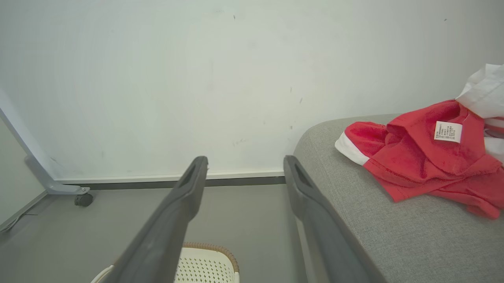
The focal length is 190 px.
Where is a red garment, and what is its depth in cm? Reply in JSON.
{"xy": [417, 165], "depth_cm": 24.2}
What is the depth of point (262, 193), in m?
0.758
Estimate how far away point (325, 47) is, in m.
0.524
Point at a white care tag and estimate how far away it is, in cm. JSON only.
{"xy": [447, 131], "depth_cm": 23.8}
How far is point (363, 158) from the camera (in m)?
0.300
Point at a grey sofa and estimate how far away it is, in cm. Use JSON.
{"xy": [393, 236], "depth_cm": 21.9}
